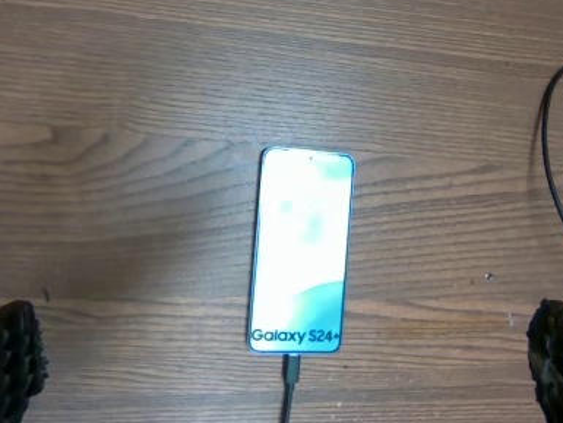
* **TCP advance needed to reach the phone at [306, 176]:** 260 millimetres
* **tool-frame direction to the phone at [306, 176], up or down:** down
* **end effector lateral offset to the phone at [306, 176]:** right by 28 millimetres
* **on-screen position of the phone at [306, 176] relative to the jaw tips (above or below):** above
